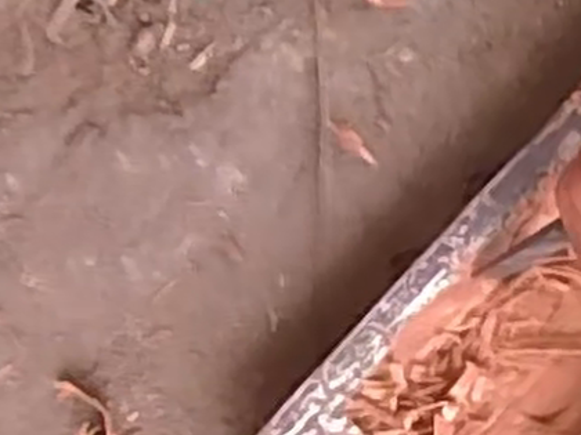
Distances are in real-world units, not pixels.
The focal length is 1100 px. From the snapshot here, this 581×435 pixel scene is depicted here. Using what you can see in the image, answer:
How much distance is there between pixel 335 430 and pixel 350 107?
19.3 centimetres

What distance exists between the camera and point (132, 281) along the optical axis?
57.7cm

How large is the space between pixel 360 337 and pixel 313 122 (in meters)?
0.149

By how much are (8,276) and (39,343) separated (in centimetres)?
4.1

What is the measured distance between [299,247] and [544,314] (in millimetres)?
135

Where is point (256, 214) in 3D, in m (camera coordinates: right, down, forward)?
(-0.017, -0.001, 0.583)

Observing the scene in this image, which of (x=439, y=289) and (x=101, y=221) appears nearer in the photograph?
(x=439, y=289)

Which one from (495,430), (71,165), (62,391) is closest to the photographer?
(495,430)

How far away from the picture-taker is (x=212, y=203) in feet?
1.926

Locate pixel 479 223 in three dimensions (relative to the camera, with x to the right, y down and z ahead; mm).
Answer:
(88, 2, 506)

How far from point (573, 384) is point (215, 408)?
0.176 m

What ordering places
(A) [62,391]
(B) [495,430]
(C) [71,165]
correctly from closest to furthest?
1. (B) [495,430]
2. (A) [62,391]
3. (C) [71,165]

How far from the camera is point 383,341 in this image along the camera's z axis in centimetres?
49.2

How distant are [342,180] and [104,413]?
16.9 cm

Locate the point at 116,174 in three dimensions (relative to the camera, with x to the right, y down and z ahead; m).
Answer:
(-0.091, -0.022, 0.600)

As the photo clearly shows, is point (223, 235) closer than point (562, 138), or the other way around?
point (562, 138)

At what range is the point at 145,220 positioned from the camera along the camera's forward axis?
0.586 metres

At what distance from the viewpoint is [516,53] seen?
1.965 feet

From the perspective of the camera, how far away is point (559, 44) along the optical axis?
601 mm

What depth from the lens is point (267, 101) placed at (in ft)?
1.986

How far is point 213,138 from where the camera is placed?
600mm

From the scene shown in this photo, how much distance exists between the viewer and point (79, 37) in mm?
655

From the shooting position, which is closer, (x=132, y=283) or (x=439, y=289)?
(x=439, y=289)
